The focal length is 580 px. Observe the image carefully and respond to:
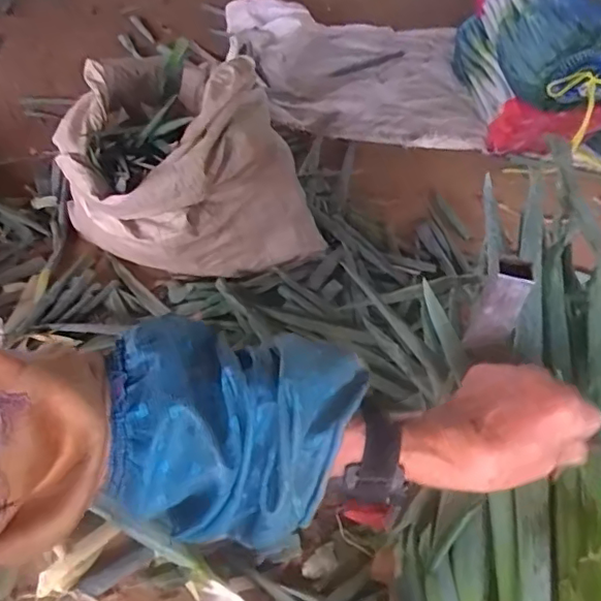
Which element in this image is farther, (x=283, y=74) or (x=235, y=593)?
(x=283, y=74)

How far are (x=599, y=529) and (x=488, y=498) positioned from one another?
0.216 feet

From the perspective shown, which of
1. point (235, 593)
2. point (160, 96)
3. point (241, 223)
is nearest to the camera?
point (235, 593)

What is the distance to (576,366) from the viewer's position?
0.469 meters

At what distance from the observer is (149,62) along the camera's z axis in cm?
126.3

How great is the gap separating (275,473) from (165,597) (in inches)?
23.10

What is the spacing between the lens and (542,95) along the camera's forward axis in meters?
1.590

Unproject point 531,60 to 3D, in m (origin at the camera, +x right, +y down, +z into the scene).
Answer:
(0.640, -0.667, 1.635)

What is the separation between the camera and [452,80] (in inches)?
84.06

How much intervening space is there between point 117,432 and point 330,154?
159.3cm

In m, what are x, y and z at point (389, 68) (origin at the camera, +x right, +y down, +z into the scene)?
(0.320, -0.832, 2.098)

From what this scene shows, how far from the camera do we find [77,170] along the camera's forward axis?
1.023m

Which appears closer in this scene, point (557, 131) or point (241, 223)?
point (241, 223)

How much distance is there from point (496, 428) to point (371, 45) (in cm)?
215.0

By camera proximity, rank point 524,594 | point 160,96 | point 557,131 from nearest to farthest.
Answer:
1. point 524,594
2. point 160,96
3. point 557,131

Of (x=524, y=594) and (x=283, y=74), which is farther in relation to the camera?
(x=283, y=74)

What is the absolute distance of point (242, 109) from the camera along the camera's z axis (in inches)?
43.88

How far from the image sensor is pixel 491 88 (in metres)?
1.910

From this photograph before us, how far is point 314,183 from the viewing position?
1.621m

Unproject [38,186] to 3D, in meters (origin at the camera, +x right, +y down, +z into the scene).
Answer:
(-0.699, -0.305, 1.540)

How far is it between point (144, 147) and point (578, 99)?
1193mm

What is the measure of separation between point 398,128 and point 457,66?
0.521m

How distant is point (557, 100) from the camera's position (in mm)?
1600
